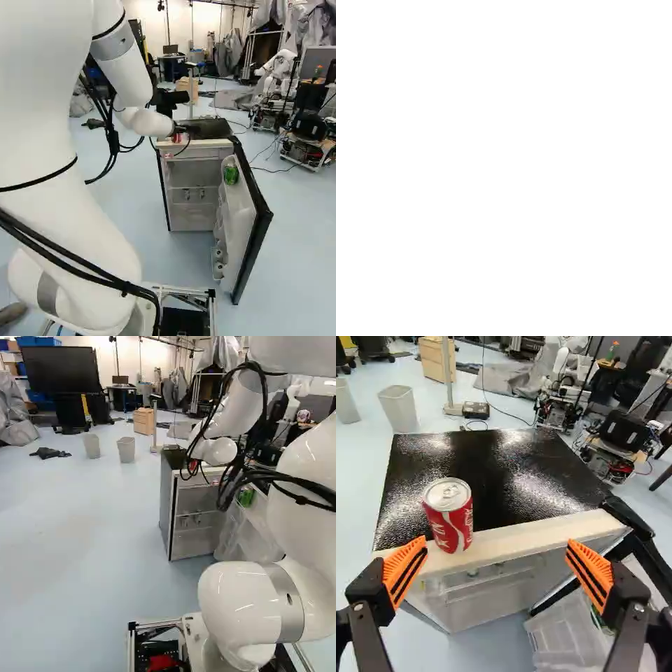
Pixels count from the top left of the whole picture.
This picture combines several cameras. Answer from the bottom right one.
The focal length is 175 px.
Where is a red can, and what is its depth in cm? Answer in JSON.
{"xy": [449, 522], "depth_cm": 21.0}
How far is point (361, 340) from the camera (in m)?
3.228
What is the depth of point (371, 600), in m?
0.106
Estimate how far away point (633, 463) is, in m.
1.381
